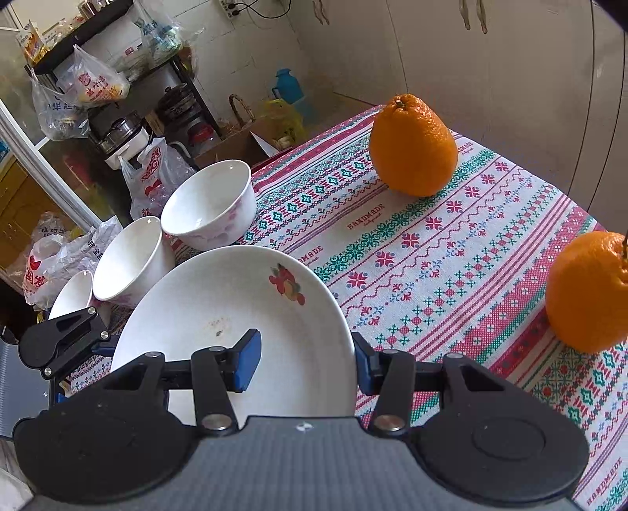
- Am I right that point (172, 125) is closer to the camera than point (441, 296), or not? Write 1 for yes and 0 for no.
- 0
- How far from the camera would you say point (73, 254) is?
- Maybe 69.7 centimeters.
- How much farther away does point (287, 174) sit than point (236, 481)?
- 30.5 centimeters more distance.
